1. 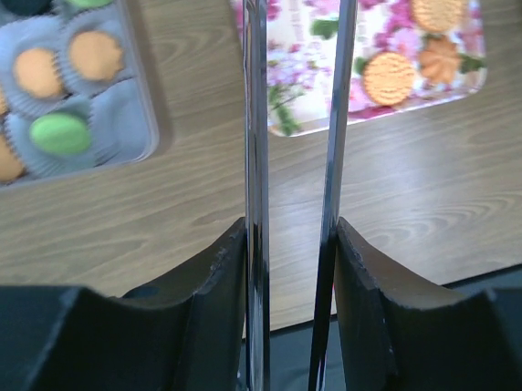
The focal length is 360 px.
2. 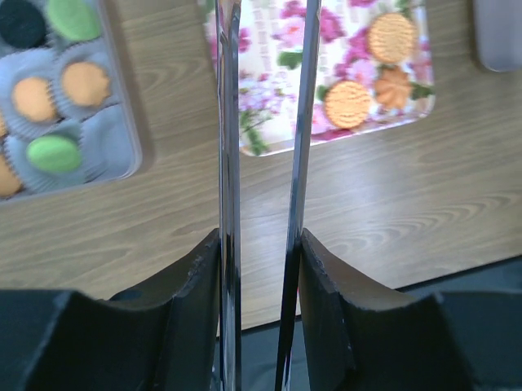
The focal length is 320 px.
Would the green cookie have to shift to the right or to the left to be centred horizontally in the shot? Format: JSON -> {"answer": "right"}
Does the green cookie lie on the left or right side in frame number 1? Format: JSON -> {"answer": "left"}
